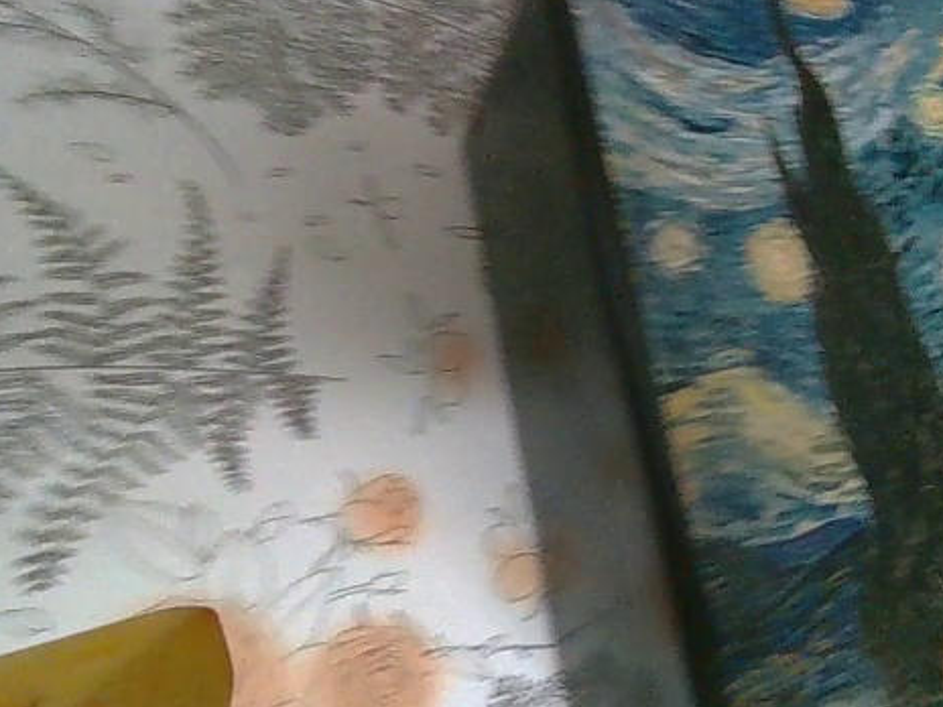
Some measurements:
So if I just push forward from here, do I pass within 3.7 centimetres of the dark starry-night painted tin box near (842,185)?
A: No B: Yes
A: No
